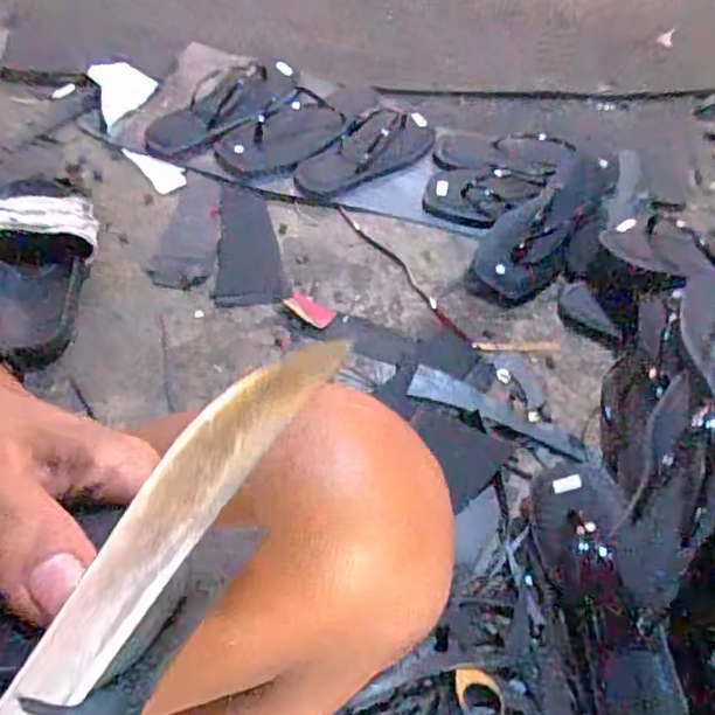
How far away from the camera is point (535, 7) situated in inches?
56.51

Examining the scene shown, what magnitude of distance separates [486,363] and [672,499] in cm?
26.4

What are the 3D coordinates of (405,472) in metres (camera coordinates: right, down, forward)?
(0.018, 0.043, 0.244)

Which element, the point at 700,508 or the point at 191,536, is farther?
the point at 700,508

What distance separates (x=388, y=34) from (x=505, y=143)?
63.7 cm

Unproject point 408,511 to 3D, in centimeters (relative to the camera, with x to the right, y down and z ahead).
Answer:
(1.9, 5.7, 24.4)

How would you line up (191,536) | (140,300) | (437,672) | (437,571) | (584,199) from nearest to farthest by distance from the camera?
(191,536) → (437,571) → (437,672) → (140,300) → (584,199)

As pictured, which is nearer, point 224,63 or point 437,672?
point 437,672

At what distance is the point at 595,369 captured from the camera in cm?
76.0

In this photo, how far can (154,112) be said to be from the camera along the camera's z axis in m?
0.917

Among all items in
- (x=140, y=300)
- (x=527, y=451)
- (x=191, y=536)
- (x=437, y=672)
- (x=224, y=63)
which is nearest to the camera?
(x=191, y=536)

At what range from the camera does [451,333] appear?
0.778 metres

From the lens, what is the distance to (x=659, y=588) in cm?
54.6

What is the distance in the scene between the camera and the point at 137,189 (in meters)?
0.858

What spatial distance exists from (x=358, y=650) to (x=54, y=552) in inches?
5.35

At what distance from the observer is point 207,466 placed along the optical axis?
0.163m

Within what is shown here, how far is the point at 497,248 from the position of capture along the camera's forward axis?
2.773 feet

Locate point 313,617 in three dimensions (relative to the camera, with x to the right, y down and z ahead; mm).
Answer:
(-16, 93, 237)

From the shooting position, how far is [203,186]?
860 mm

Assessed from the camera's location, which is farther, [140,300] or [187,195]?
[187,195]

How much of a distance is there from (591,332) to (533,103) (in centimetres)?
39.4

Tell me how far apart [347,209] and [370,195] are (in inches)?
1.58

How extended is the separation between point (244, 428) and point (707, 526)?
500 millimetres
